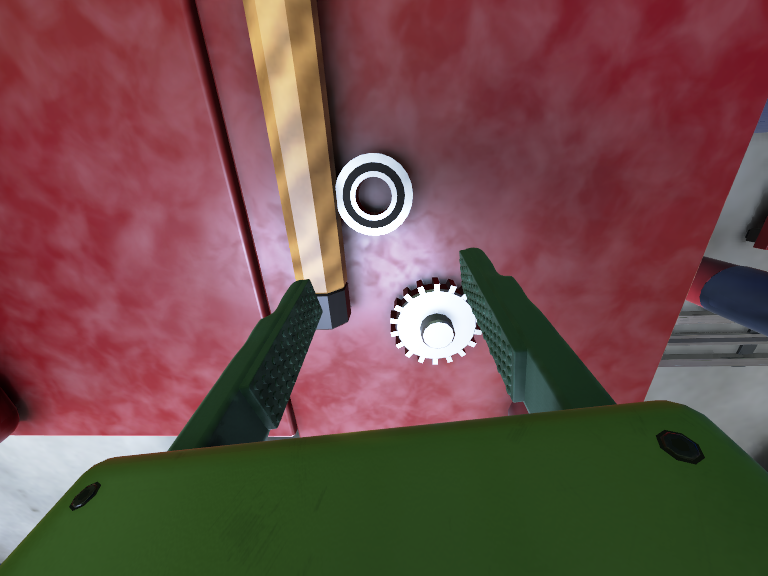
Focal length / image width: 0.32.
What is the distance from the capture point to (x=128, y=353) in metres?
0.346

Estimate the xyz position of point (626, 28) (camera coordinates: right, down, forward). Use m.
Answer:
(0.190, -0.203, 0.211)

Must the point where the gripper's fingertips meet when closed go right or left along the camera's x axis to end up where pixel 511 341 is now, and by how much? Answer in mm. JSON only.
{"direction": "right", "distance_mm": 34}

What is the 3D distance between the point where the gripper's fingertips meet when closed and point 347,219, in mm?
131

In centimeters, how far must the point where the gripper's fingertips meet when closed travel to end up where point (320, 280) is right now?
12.3

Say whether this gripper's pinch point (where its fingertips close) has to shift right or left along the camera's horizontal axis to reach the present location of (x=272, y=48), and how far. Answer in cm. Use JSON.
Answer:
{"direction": "left", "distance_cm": 7.9}

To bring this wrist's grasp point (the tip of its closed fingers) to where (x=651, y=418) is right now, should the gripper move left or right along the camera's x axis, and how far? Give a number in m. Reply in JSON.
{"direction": "right", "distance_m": 0.037}

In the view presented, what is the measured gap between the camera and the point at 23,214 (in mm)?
282

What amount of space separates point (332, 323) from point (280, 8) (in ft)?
0.790

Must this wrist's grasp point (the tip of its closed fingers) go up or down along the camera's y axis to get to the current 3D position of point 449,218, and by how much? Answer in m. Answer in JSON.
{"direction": "up", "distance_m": 0.065}

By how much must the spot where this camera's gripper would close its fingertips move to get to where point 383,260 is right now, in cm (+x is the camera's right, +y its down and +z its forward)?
(-0.2, -2.5, 14.7)

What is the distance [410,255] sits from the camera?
0.950ft

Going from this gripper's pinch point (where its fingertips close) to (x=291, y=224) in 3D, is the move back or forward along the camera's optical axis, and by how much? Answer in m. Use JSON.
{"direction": "forward", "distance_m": 0.093}

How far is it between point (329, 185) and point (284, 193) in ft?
0.128

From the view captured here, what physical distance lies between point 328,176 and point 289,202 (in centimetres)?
4.0

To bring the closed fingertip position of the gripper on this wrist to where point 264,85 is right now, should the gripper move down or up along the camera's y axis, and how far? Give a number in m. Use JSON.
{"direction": "up", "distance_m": 0.147}

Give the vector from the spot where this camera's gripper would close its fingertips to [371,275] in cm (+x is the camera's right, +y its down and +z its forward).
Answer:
(-1.5, -0.9, 15.4)

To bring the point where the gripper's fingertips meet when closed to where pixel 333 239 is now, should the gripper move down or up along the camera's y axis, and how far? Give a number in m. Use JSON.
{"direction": "up", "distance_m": 0.040}

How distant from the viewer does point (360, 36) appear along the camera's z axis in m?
0.221

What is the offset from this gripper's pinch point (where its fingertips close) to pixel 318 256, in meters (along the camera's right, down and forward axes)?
(-0.061, -0.024, 0.098)
